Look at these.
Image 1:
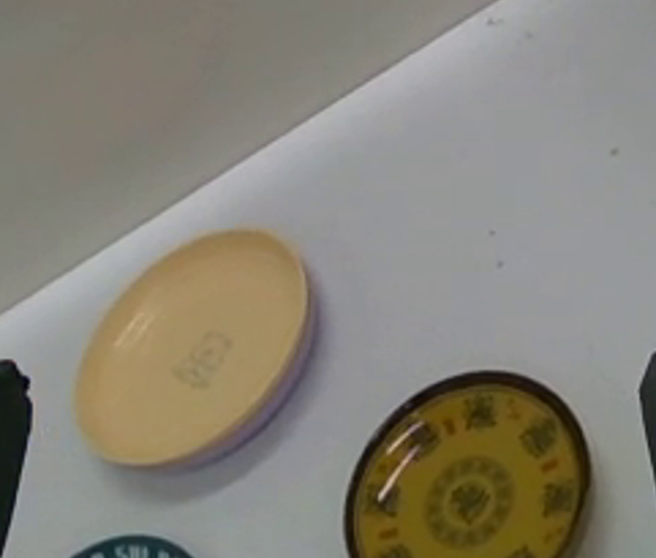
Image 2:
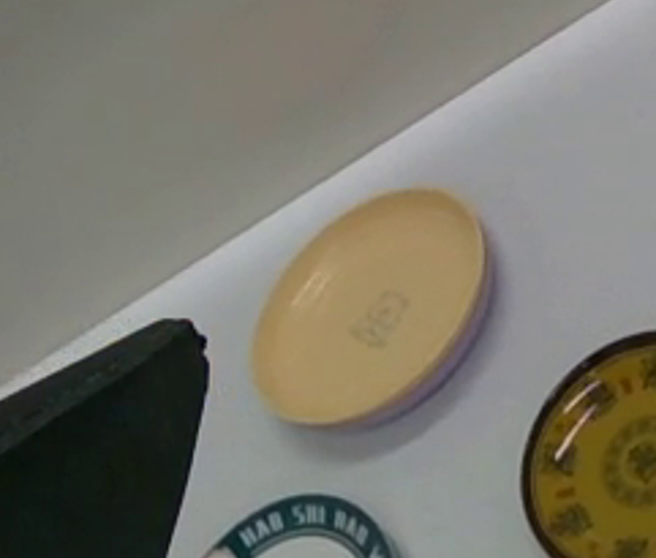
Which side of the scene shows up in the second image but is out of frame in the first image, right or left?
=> left
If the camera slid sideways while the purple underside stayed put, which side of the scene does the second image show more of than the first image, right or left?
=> left
